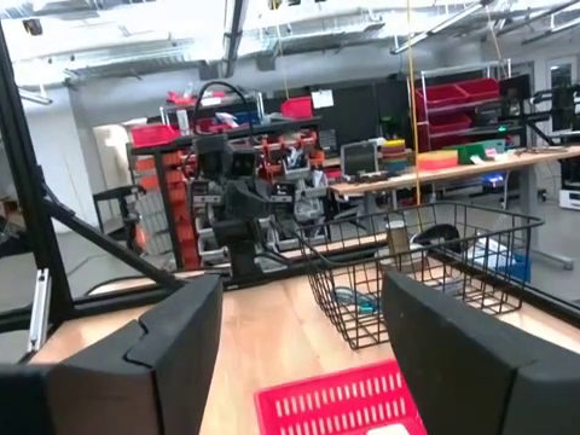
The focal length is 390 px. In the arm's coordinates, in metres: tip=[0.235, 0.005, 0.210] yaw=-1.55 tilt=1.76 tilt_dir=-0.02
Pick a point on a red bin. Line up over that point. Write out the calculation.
Red bin: at (335, 405)
Spot straight below the gripper: below the picture
Offset right in the picture ≈ 0.021 m
Offset up in the picture ≈ 0.207 m
Picture right, in the arm's axes = (cos(yaw), sin(yaw)) = (cos(-1.55), sin(-1.55)) = (0.021, -1.000)
Picture up, in the arm's axes = (-sin(yaw), cos(yaw)) = (1.000, 0.021)
Move = offset right × picture right + offset up × picture up = 0.021 × (0.021, -1.000) + 0.207 × (1.000, 0.021) = (0.207, -0.017) m
Goal = tip + move = (0.235, 0.005) + (0.207, -0.017) = (0.442, -0.012) m
Distance to move = √(0.207² + (-0.017)²) = 0.208 m
Already lined up (within 0.02 m)? 0.208 ≥ 0.02, so no
